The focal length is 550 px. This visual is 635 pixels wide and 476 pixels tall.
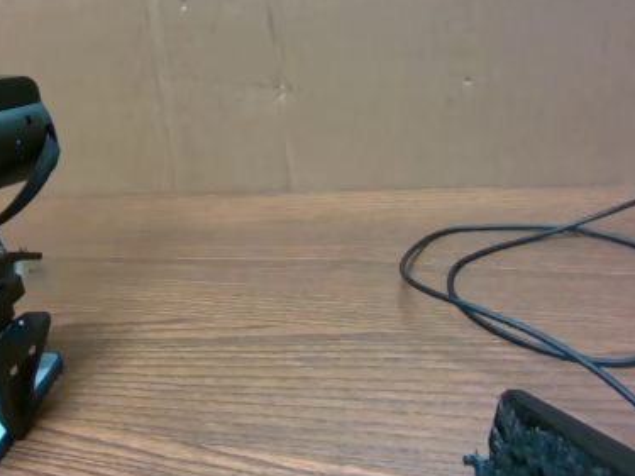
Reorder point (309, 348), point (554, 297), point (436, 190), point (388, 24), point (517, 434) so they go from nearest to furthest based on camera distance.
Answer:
point (517, 434)
point (309, 348)
point (554, 297)
point (388, 24)
point (436, 190)

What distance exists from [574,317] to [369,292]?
14.3 cm

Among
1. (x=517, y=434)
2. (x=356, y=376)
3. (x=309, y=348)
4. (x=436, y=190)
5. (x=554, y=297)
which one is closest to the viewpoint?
(x=517, y=434)

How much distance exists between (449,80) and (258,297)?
299 mm

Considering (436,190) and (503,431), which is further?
(436,190)

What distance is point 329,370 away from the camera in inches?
14.97

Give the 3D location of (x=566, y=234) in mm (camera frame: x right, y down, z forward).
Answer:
(213, -4, 518)

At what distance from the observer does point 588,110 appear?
1.871 feet

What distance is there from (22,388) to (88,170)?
17.08 inches

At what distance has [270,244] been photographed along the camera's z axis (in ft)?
1.786

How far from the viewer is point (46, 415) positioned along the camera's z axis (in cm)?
35.3

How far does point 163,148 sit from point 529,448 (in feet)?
2.086

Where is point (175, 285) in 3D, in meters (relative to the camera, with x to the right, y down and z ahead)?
(-0.130, 0.044, 0.492)

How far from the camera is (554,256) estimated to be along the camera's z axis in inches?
19.21

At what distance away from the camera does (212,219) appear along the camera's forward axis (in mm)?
608

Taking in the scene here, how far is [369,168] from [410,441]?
0.363 metres

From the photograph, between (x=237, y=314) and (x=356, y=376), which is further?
(x=237, y=314)

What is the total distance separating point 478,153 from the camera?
606 mm

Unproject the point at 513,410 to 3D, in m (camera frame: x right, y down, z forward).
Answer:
(0.031, 0.028, 0.096)

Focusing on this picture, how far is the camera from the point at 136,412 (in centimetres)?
35.4

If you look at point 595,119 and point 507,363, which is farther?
point 595,119

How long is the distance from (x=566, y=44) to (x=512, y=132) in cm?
9.3

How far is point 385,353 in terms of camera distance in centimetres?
39.3
